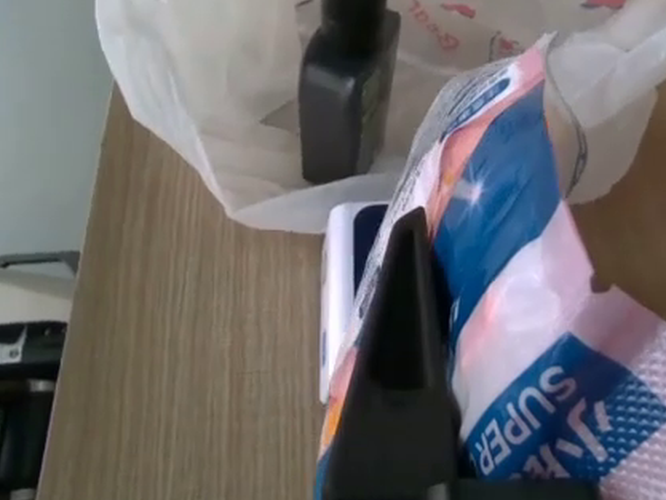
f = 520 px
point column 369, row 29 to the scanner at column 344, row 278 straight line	0.12 m
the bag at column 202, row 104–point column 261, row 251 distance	0.09 m
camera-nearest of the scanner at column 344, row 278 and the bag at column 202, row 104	The scanner
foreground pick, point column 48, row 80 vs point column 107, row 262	Point column 107, row 262
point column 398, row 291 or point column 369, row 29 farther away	Point column 369, row 29
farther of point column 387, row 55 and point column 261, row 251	Point column 261, row 251
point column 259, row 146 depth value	0.34 m
